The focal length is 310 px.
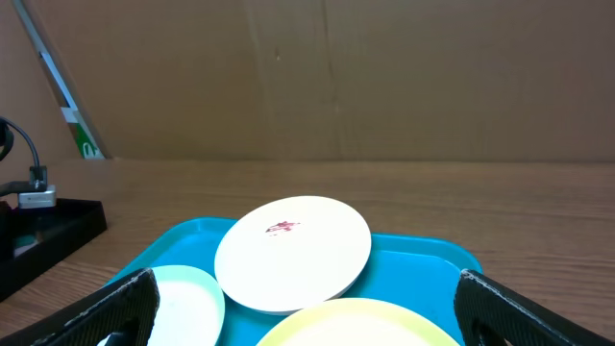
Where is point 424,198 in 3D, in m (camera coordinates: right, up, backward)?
(0.184, -0.041, -0.480)

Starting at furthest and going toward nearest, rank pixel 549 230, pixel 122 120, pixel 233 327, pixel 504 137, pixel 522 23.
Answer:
pixel 122 120
pixel 504 137
pixel 522 23
pixel 549 230
pixel 233 327

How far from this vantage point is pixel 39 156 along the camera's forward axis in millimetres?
894

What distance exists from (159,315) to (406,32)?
1.737 feet

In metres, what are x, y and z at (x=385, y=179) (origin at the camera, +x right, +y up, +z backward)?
(0.144, -0.013, -0.554)

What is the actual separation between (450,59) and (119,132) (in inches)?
33.36

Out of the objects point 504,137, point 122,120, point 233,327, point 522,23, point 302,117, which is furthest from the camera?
point 122,120

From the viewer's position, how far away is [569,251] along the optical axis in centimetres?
33.9

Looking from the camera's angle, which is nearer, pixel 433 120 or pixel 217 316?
pixel 217 316

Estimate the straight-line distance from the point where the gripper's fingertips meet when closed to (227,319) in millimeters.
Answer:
265

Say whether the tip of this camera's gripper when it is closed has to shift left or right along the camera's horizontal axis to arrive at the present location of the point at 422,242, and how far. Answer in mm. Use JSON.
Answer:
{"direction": "right", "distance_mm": 139}

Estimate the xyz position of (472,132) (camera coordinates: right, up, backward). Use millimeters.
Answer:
(294, 70, -545)

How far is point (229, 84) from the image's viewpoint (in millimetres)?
661

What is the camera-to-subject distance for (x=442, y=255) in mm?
352

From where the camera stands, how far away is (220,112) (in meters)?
0.705

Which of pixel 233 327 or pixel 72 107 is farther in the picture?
pixel 72 107

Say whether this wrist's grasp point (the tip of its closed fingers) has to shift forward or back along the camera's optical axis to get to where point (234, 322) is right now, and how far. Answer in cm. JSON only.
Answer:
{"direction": "forward", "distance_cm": 22.0}

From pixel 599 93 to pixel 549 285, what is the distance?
338 mm

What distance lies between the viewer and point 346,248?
37.6 centimetres

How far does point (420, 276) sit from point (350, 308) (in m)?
0.096

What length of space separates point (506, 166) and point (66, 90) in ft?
3.582

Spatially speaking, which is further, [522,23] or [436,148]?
[436,148]

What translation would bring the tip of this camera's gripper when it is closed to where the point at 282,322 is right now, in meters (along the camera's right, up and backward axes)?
(-0.020, -0.101, -0.185)

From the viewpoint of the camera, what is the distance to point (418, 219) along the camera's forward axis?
0.433 metres

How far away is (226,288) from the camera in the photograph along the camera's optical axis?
32.8 cm

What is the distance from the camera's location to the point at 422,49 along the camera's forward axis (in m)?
0.509
